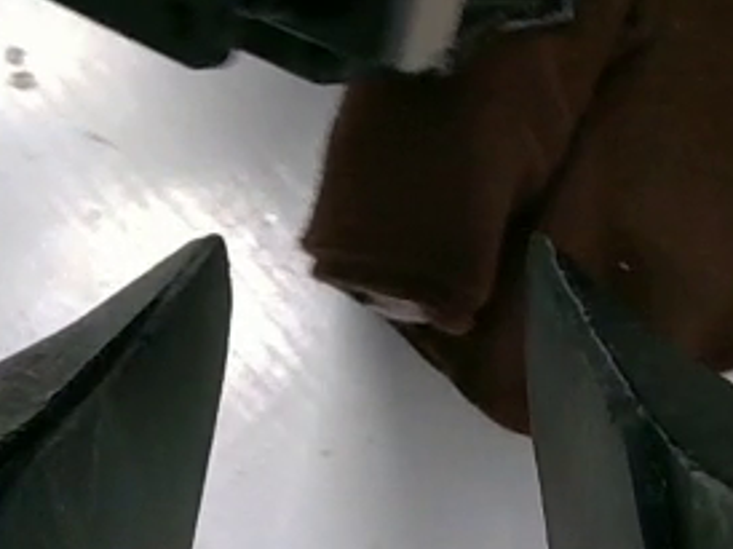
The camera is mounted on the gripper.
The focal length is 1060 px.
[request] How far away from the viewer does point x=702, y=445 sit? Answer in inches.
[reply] 3.1
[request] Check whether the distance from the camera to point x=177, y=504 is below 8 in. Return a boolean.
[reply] true
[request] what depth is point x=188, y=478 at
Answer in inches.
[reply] 5.0
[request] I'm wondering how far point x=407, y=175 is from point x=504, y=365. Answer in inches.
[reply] 1.5
